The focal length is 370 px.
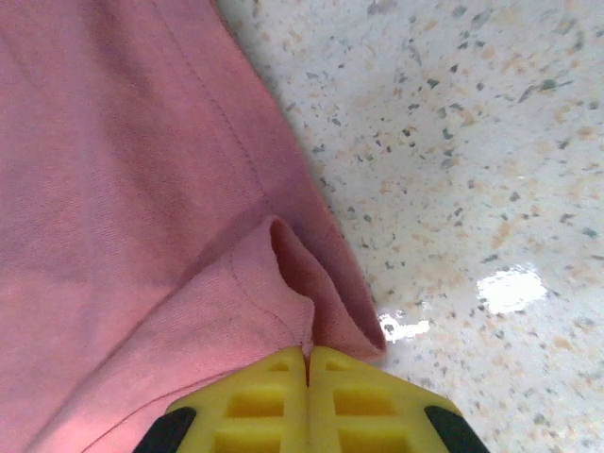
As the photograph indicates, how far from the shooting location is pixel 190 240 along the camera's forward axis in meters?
0.120

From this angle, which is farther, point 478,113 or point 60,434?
point 60,434

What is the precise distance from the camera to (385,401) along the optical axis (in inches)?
2.73

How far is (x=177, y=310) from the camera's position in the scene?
116 millimetres

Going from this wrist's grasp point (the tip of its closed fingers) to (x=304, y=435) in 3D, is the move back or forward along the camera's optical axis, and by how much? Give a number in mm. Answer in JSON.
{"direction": "back", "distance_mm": 36}

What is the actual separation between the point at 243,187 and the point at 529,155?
0.079m

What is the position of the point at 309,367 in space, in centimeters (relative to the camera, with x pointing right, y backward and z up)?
(0.1, -8.0, -3.0)

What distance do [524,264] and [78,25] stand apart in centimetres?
14.4

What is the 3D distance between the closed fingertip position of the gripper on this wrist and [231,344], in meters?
0.031

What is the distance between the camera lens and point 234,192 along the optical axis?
0.114 meters

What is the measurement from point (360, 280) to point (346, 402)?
0.140 feet

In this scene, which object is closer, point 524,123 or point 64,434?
point 524,123

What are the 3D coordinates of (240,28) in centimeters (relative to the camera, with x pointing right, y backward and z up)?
(-1.8, -10.2, 5.6)

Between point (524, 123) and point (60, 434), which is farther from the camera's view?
point (60, 434)

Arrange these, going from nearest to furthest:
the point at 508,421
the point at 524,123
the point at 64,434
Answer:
the point at 524,123, the point at 508,421, the point at 64,434

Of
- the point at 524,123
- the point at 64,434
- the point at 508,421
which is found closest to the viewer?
the point at 524,123

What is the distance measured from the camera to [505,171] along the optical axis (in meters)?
0.096

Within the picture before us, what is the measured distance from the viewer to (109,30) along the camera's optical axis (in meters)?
0.107

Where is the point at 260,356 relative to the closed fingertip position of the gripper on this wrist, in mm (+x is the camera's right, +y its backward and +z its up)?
(-15, -20, -4)

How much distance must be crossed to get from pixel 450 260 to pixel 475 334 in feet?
0.082

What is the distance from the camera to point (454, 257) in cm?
10.5

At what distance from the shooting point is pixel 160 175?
0.116 m

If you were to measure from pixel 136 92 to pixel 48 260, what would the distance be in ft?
0.238

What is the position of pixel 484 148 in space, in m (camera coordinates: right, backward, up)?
(0.047, -0.096, 0.021)

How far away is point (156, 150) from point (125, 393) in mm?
85

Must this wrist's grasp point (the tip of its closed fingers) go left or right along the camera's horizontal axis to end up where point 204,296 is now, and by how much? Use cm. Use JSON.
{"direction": "left", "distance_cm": 3.1}

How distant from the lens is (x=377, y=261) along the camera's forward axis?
0.111 meters
